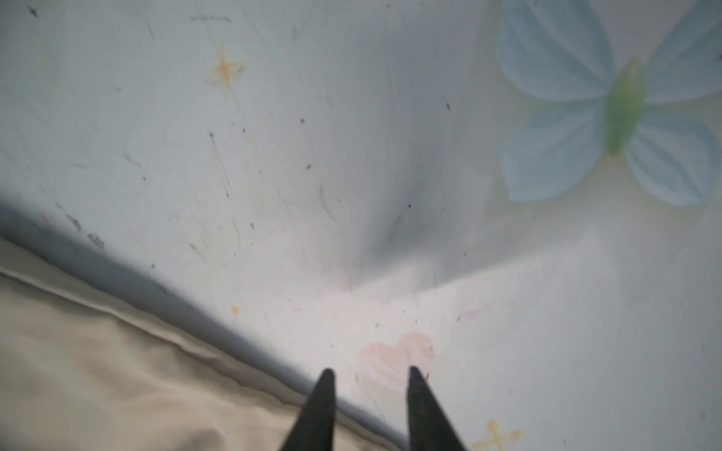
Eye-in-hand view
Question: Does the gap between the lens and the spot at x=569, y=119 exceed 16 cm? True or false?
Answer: false

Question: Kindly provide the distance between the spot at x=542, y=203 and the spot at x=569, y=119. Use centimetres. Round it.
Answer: around 3 cm

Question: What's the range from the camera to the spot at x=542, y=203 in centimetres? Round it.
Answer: around 11 cm

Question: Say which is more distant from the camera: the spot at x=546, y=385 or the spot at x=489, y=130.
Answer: the spot at x=546, y=385

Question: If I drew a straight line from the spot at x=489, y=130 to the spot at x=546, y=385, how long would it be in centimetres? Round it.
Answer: around 12 cm

